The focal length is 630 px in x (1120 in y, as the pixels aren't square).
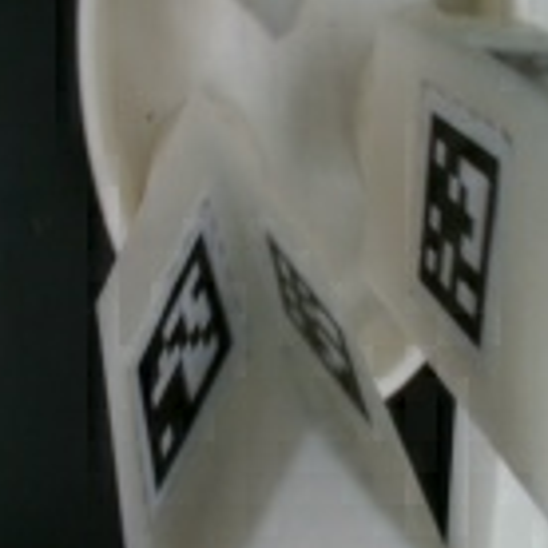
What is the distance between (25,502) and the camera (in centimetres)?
19.1

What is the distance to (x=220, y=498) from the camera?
88mm

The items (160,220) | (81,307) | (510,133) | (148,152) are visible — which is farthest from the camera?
(81,307)

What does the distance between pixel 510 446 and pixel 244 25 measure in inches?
3.48

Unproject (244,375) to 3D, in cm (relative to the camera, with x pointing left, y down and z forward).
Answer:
(0.4, 0.8, 9.2)

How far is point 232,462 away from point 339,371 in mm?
24

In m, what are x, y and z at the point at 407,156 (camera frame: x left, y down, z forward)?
(-0.028, -0.014, 0.133)

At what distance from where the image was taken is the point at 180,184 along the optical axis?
122 millimetres

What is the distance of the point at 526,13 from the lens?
0.471 ft

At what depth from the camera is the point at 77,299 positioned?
179 millimetres

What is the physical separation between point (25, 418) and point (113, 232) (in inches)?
2.50

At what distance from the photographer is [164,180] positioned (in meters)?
0.13

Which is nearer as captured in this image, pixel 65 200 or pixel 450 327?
pixel 450 327

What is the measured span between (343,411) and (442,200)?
41 millimetres

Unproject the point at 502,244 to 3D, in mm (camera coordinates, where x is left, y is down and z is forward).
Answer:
(-39, -3, 106)

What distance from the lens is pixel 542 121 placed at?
0.317 ft

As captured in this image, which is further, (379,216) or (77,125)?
(77,125)

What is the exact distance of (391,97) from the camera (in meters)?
0.14

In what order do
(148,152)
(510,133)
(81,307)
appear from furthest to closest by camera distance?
1. (81,307)
2. (148,152)
3. (510,133)

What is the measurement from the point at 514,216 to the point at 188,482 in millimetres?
58

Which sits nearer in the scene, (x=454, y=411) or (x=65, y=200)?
(x=65, y=200)

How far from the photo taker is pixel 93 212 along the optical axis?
0.17 meters
